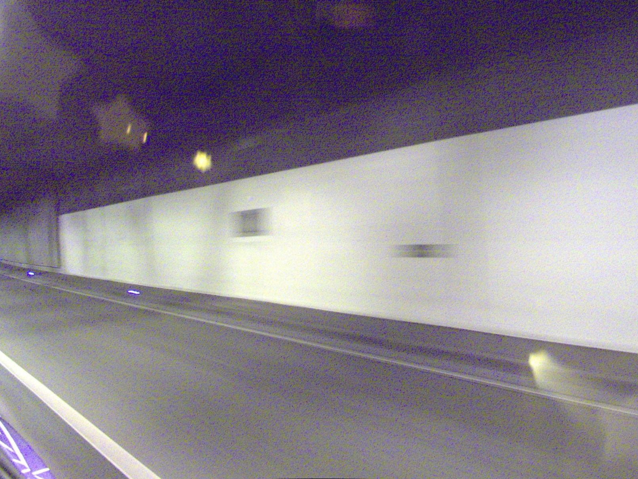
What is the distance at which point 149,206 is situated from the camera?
1221 cm

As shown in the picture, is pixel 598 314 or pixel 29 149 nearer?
pixel 598 314

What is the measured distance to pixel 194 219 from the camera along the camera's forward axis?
412 inches

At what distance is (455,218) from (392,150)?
59.7 inches

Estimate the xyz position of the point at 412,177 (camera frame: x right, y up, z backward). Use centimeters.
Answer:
(145, 93, -615)

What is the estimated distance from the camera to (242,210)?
29.8ft

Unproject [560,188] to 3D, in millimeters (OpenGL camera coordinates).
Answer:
(2961, 608, -4845)

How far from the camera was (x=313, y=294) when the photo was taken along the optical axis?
7.64 m

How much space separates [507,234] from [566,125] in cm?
146

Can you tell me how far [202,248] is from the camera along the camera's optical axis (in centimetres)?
1027

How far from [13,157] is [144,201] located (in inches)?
284

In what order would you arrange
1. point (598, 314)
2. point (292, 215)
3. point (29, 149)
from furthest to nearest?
point (29, 149), point (292, 215), point (598, 314)

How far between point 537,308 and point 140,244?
37.5ft

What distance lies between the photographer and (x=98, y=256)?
50.7 feet

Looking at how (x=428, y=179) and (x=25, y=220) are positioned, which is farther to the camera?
(x=25, y=220)

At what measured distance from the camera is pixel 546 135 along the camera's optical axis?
4915mm

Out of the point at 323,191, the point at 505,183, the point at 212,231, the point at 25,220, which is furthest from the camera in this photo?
the point at 25,220

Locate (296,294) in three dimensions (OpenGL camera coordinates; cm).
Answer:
(-44, -107, -797)

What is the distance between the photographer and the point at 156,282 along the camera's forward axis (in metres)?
12.1

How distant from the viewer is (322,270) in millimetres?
7518

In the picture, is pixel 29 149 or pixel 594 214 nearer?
pixel 594 214

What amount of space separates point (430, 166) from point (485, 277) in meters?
1.76

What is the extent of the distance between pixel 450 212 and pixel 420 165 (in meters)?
0.86
